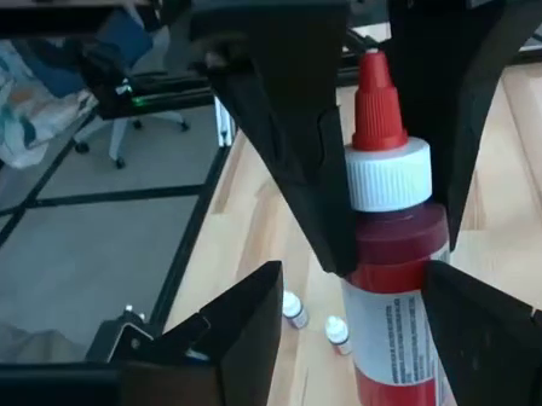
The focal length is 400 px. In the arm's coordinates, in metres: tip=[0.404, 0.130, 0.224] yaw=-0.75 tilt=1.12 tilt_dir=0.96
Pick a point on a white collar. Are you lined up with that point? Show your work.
White collar: at (390, 179)
Going straight down, the gripper lands at: (367, 294)
Gap right in the image ≈ 0.013 m
Gap up in the image ≈ 0.017 m
Image right, in the arm's axes = (cos(yaw), sin(yaw)) = (cos(-0.75), sin(-0.75)) = (0.732, -0.682)
Image up, in the arm's axes = (-sin(yaw), cos(yaw)) = (0.682, 0.732)
Move = gap right × image right + gap up × image up = 0.013 × (0.732, -0.682) + 0.017 × (0.682, 0.732) = (0.021, 0.004) m
Goal = tip + move = (0.404, 0.130) + (0.021, 0.004) = (0.425, 0.134) m
Distance to move = √(0.021² + 0.004²) = 0.021 m
Lined up (within 0.02 m)? 0.021 ≥ 0.02, so no
